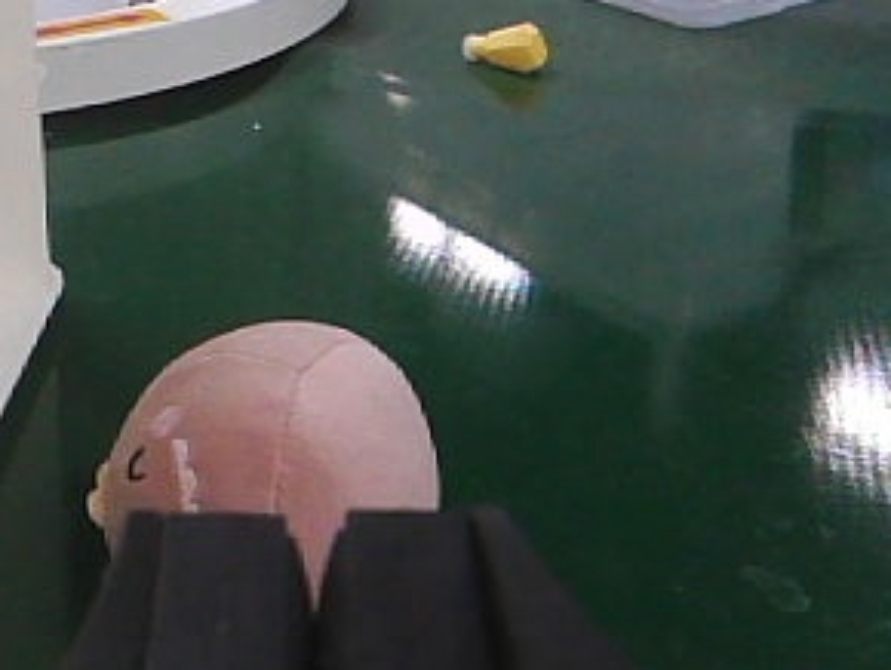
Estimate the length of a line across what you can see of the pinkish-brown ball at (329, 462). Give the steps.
True size ≈ 7.7 cm
Endpoints: (132, 413), (442, 490)
Size in pixels = sqrt((442 - 132)^2 + (490 - 413)^2) = 319 px
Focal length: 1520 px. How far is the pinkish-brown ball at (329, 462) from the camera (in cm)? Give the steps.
Distance from the camera = focal length * true size / size in pixels = 1520 * 7.7 / 319 = 36.7 cm
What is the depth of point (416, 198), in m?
0.64
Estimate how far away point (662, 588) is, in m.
0.40
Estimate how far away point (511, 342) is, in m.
0.52
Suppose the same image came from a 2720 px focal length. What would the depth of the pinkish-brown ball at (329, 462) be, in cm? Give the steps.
Distance from the camera = focal length * true size / size in pixels = 2720 * 7.7 / 319 = 65.7 cm
